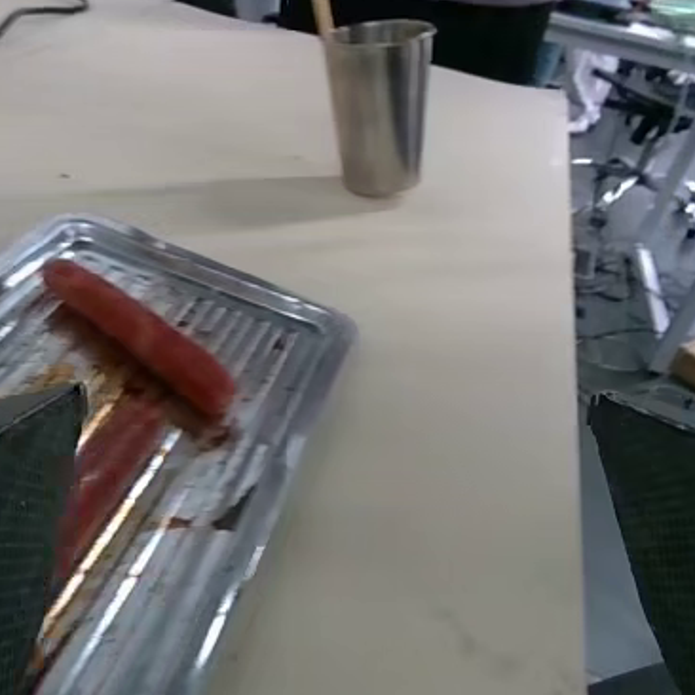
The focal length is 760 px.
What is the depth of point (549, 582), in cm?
22.2
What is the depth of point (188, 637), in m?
0.18
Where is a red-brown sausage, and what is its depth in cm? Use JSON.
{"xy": [192, 373], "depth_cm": 25.7}
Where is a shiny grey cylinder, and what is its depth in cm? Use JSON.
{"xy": [376, 61], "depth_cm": 39.7}
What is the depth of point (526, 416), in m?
0.28
